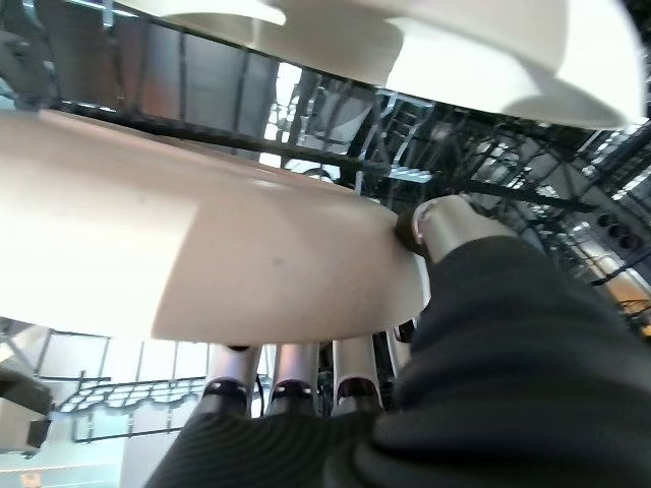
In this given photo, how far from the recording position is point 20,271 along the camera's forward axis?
2.56 inches

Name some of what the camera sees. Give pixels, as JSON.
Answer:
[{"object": "cream plate", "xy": [204, 254]}]
